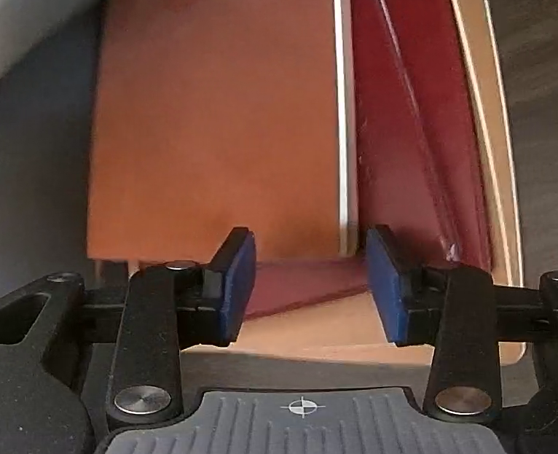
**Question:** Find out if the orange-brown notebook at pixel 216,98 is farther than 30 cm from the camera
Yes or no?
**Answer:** No.

